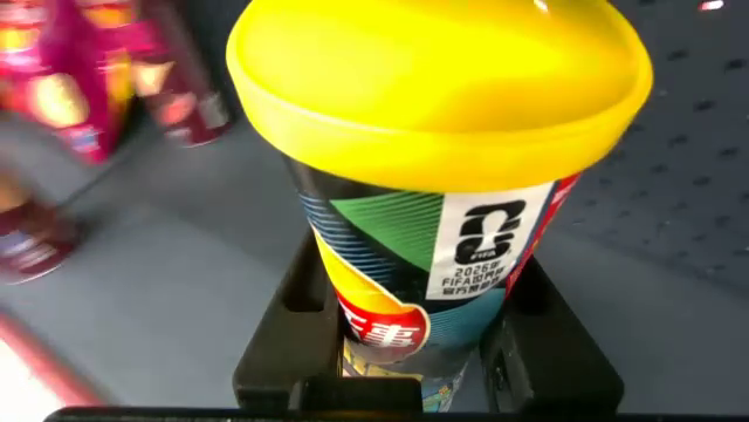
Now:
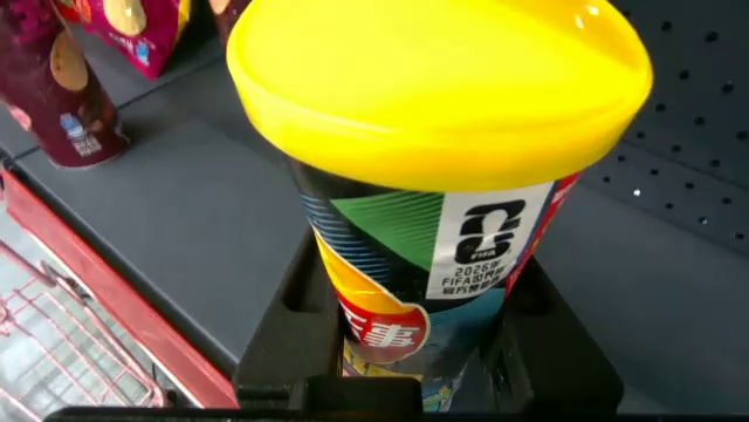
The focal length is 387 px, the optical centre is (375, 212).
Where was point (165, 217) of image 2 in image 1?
[118, 317]
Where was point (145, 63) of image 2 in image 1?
[95, 148]
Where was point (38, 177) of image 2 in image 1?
out of view
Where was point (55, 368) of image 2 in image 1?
out of view
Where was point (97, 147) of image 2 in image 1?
[45, 253]
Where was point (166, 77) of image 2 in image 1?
[115, 159]
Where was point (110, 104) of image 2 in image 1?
[52, 209]
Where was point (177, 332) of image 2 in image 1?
out of view
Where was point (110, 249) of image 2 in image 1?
[64, 361]
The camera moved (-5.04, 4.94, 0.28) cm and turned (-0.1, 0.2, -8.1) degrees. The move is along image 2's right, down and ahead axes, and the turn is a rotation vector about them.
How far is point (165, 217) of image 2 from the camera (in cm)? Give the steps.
Match in image 1: (118, 317)
Lens distortion: small
Without the rotation = (118, 317) rotated by (0.1, -0.2, 8.1) degrees = (104, 279)
Disparity in y = 279 - 217 = 62 px
Pixels from centre = 279 - 212 = 67 px
Depth = (focal length * move down - pixels from centre * move ahead) / disparity = (387 * 4.94 - 67 * 0.28) / 62 = (1911.78 - 18.76) / 62 = 1893.02 / 62 = 30.5 cm
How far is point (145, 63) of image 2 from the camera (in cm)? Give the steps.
Match in image 1: (95, 148)
Lens distortion: small
Without the rotation = (95, 148) rotated by (0.1, -0.2, 8.1) degrees = (105, 108)
Disparity in y = 108 - 63 = 45 px
Pixels from centre = 108 - 212 = -104 px
Depth = (focal length * move down - pixels from centre * move ahead) / disparity = (387 * 4.94 - (-104) * 0.28) / 45 = (1911.78 - (-29.12)) / 45 = 1940.9 / 45 = 43.1 cm
